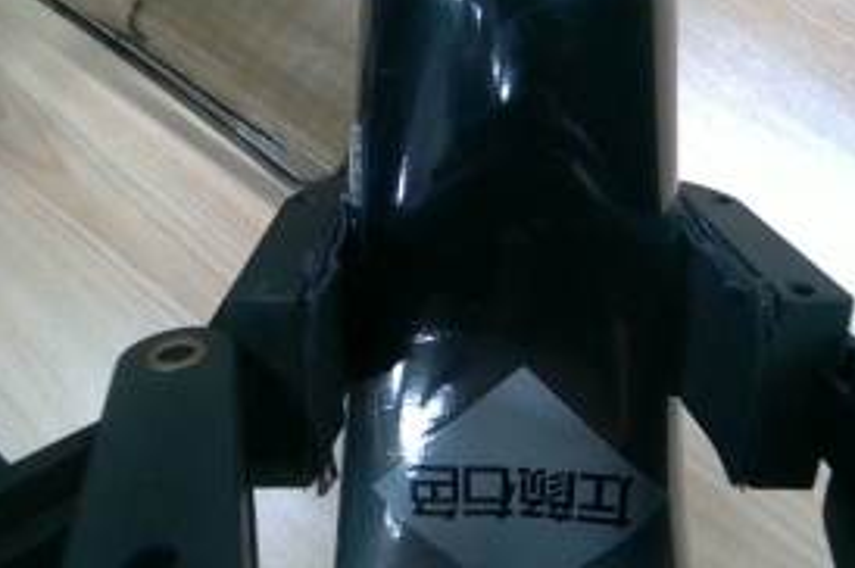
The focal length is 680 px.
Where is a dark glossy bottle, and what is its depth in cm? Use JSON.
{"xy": [510, 338], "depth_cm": 7.9}
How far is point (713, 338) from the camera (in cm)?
8.0
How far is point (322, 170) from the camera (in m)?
0.24
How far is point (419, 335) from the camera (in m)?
0.08
